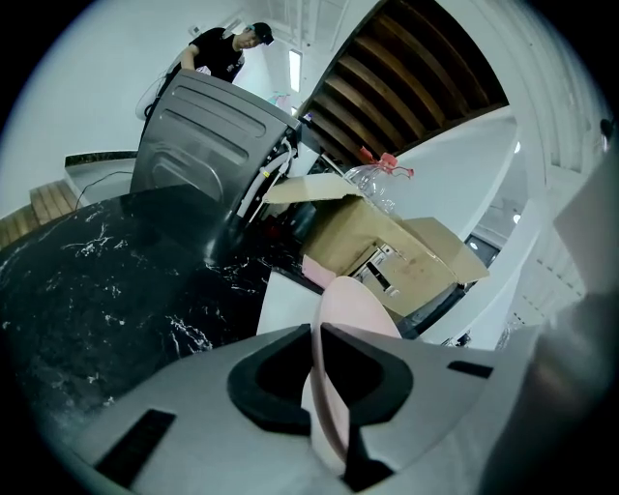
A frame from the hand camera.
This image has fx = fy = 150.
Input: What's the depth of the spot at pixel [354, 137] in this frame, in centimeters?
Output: Looks like 159.9 cm.
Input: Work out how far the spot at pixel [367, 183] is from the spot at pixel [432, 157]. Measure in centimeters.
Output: Looks like 144.0 cm.
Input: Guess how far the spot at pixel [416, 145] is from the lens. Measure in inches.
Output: It's 48.3 in away.
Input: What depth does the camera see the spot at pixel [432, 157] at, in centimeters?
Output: About 109.6 cm.
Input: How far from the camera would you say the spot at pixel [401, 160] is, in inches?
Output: It's about 60.1 in away.
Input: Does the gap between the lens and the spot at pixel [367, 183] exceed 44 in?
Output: No.
